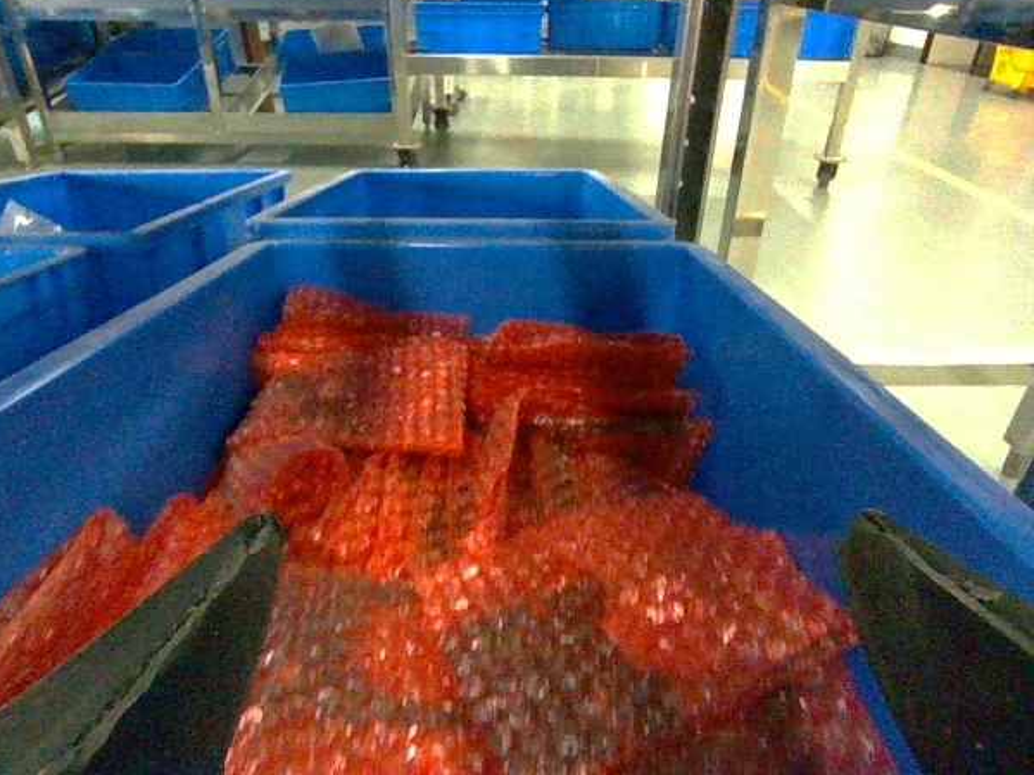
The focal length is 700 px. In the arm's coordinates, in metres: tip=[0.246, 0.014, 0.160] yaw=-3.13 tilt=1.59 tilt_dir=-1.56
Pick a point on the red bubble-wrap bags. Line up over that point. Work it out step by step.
Red bubble-wrap bags: pixel (499, 499)
Going straight down, the gripper lands: below the image
Error right in the image ~ -0.008 m
Error up in the image ~ 0.181 m
Image right, in the arm's axes = (cos(yaw), sin(yaw)) = (cos(-3.13), sin(-3.13)) = (-1.000, -0.012)
Image up, in the arm's axes = (-sin(yaw), cos(yaw)) = (0.012, -1.000)
Move = error right * image right + error up * image up = -0.008 * (-1.000, -0.012) + 0.181 * (0.012, -1.000) = (0.010, -0.181) m
New position = tip + move = (0.246, 0.014) + (0.010, -0.181) = (0.256, -0.167) m
Length of the move = sqrt(0.010**2 + (-0.181)**2) = 0.181 m
Already lined up (within 0.02 m)? 0.181 >= 0.02, so no
